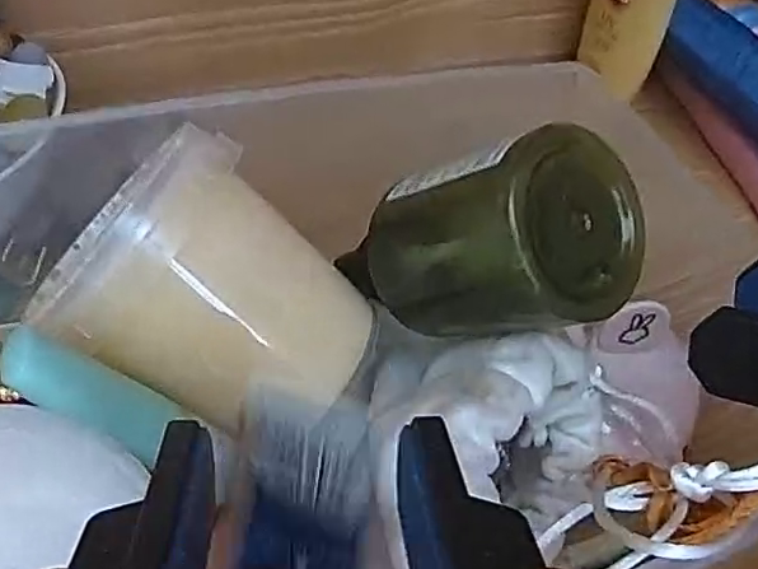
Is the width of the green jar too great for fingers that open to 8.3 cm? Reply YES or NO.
NO
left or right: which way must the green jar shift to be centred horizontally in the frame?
left
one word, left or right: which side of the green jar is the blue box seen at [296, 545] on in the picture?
left
